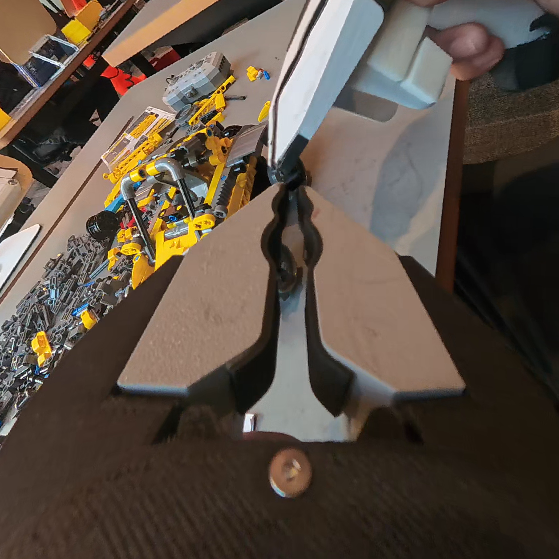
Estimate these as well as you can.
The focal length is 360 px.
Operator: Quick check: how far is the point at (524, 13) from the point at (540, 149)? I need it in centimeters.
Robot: 19.0
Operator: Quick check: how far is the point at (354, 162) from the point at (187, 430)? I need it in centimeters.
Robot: 22.6
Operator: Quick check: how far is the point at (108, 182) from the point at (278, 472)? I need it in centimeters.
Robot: 57.1
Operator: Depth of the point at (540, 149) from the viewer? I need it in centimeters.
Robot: 29.4
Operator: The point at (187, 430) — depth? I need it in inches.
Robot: 2.5
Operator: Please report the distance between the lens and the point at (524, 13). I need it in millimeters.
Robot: 145
